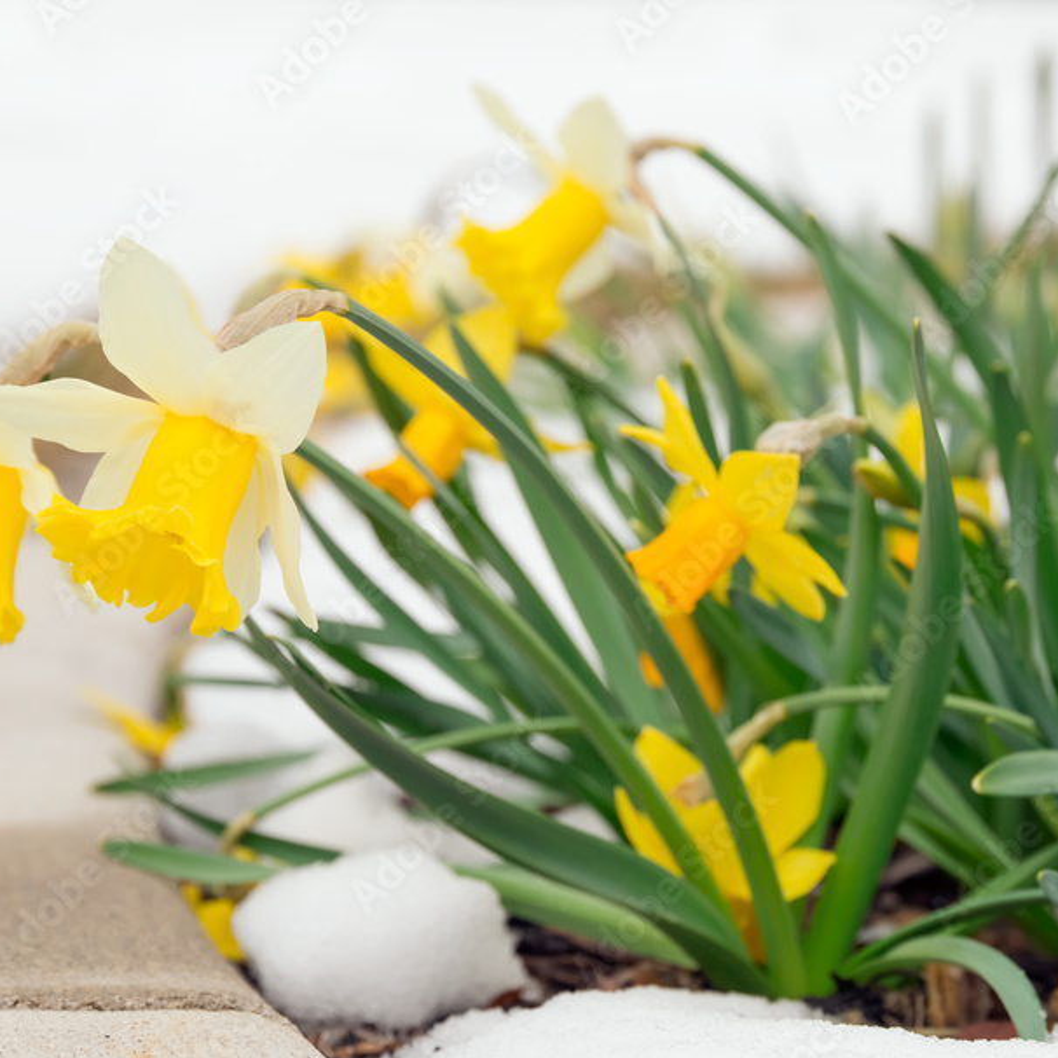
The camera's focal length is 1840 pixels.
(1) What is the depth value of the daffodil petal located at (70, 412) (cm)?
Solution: 40 cm
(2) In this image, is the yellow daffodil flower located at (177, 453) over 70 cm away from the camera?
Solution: nope
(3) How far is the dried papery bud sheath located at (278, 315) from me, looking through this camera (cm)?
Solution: 39 cm
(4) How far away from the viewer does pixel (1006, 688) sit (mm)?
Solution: 521 mm
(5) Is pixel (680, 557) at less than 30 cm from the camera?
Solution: nope
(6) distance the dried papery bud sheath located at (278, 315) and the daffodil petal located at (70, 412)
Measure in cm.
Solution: 5 cm
